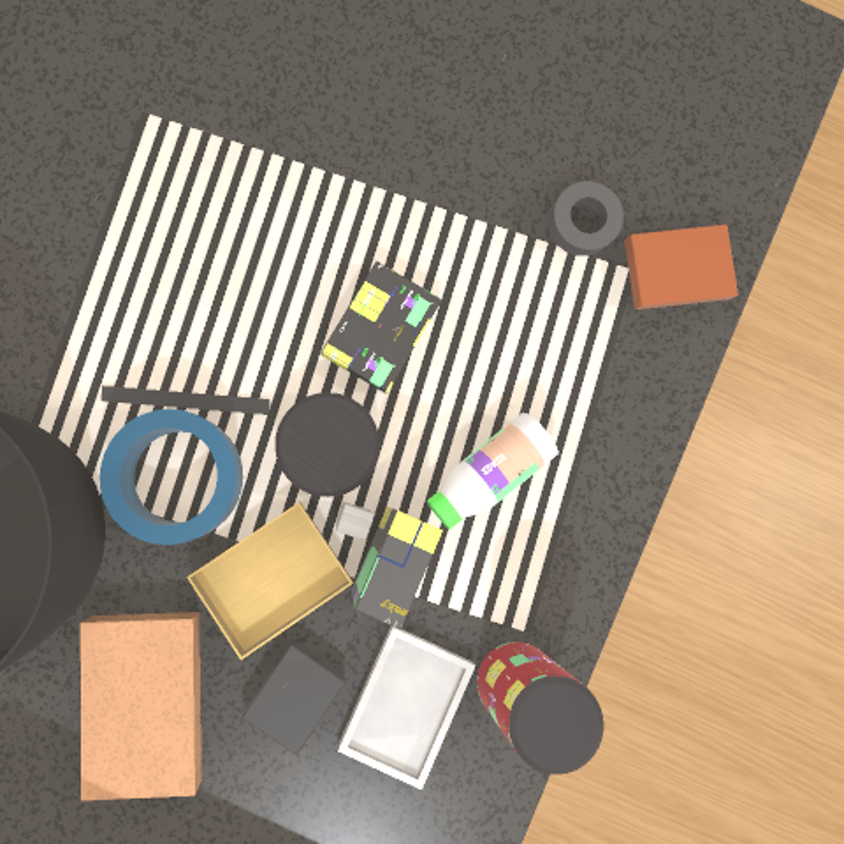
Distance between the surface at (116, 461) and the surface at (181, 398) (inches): 3.2
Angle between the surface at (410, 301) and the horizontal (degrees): 0
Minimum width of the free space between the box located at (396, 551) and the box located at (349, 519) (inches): 0.4
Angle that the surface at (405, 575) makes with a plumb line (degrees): 90
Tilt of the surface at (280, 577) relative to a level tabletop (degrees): 0
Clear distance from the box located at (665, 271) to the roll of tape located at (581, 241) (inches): 0.4
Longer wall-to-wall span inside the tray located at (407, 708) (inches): 3.8
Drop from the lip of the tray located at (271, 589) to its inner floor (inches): 0.8
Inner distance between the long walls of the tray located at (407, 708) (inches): 2.5
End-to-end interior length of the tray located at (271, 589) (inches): 4.1
